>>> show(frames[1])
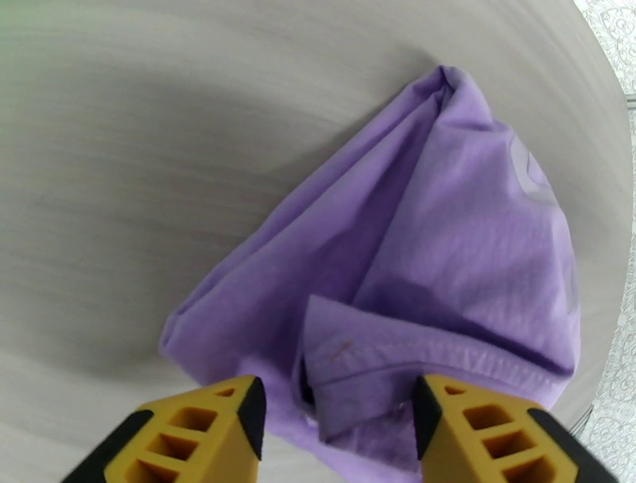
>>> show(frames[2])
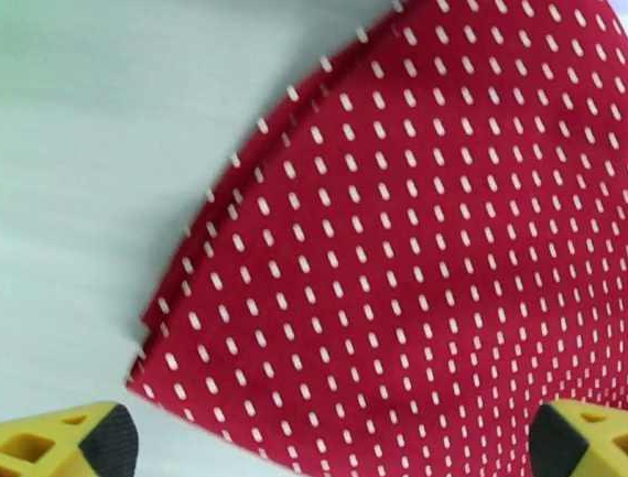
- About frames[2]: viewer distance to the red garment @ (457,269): 0.20m
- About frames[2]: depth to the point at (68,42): 0.16m
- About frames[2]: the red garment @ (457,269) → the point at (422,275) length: 0.02m
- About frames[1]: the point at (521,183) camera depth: 0.11m
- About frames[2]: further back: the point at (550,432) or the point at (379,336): The point at (379,336)
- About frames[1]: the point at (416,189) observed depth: 0.11m
